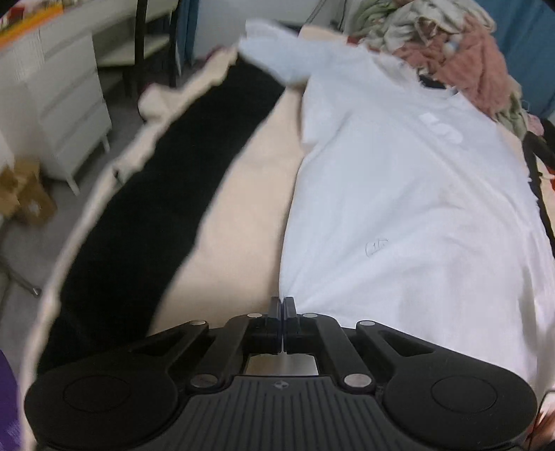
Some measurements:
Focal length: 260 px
Q: what is distance of the white T-shirt @ (403, 193) to the camera
Give it in inches. Answer in JSON.
A: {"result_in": 10}
Q: In terms of depth, which comes first from the camera: the striped bed blanket @ (251, 207) or the spot at (108, 103)? Answer in JSON.
A: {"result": "striped bed blanket @ (251, 207)"}
Q: Note to self: check how much farther the spot at (284, 38) is from the camera than the spot at (117, 237). Give it in inches. Answer in JSON.
A: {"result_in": 8}
Q: Give me the depth of the spot at (125, 47). Give it in inches. Answer in JSON.
A: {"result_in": 36}
Q: Quick one: depth of the spot at (212, 95)? Give it in inches. Answer in JSON.
A: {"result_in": 11}
Q: At what distance from the camera does the spot at (172, 206) appear? Give it in inches. Answer in JSON.
A: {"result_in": 8}
Q: For the log: distance between the spot at (172, 206) and the white T-shirt @ (403, 193)? Give it in inches. Answer in JSON.
A: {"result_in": 9}
Q: Could you estimate how far the spot at (423, 268) is from the camera? Give it in inches. Answer in JSON.
A: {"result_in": 8}
